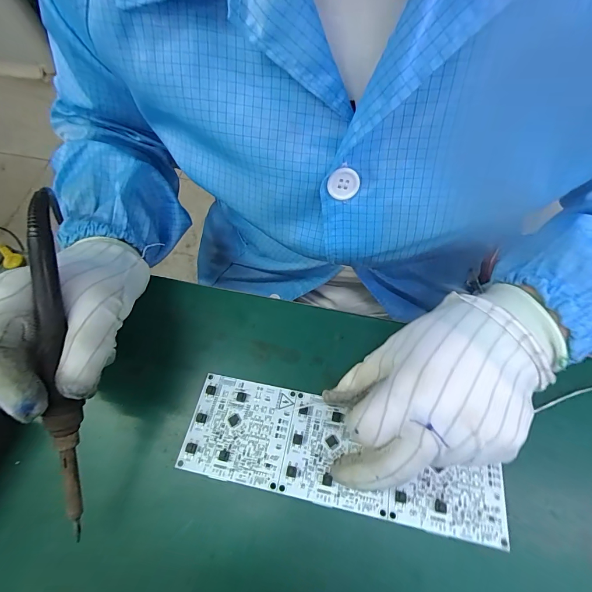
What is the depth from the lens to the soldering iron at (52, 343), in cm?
19.3
